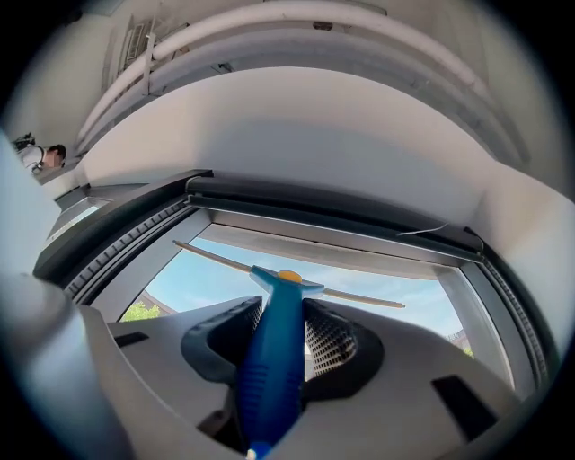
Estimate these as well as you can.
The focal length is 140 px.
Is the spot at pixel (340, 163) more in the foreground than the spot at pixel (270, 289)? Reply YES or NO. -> NO
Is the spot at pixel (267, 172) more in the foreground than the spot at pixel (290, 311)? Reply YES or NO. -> NO
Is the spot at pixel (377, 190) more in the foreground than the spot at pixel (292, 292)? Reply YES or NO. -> NO
